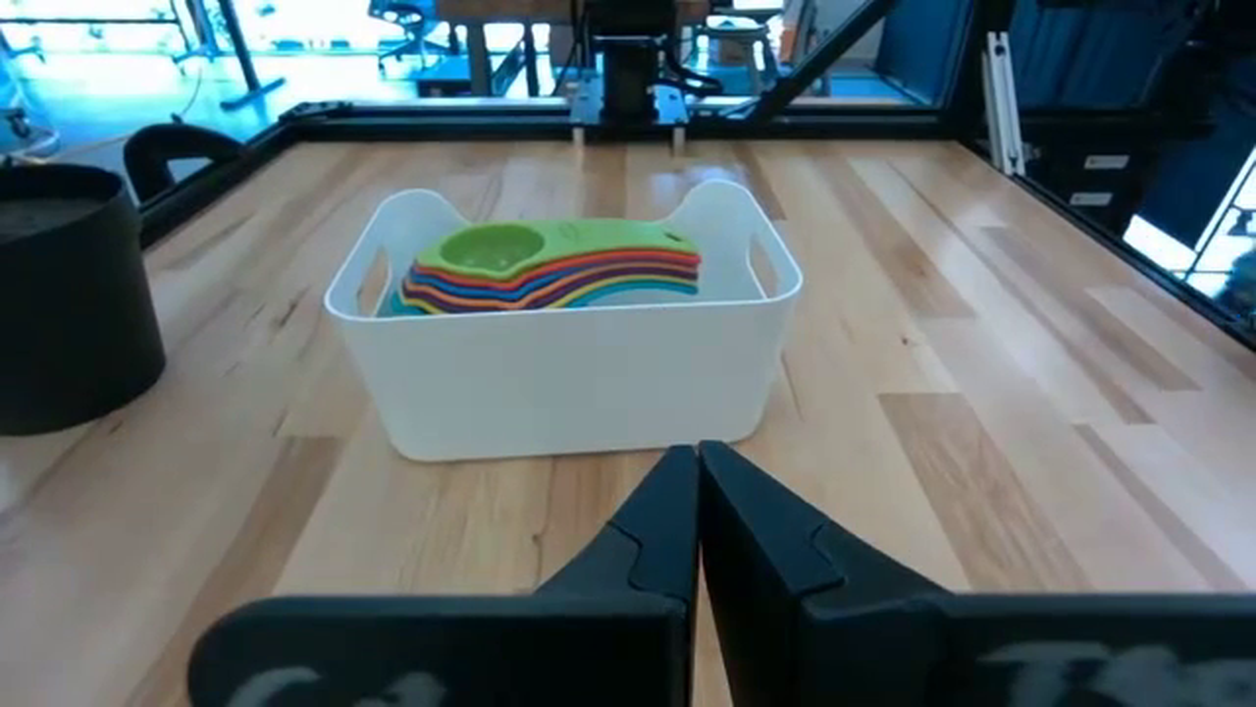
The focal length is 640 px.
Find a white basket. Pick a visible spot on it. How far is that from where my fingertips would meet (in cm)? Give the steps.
Where the fingertips would meet: pixel (692, 470), depth ≈ 11.0 cm
White basket: pixel (638, 372), depth ≈ 27.7 cm
Forward = object depth - fingertip depth = 27.7 - 11.0 = 16.7 cm
Right of the fingertips ≈ -0.8 cm
Down from the fingertips ≈ -1.4 cm
Total distance = sqrt(forward^2 + right^2 + down^2) = sqrt(16.7^2 + (-0.8)^2 + (-1.4)^2) = 16.8 cm
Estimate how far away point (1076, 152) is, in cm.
72.8
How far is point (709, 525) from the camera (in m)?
0.087
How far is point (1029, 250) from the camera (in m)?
0.493
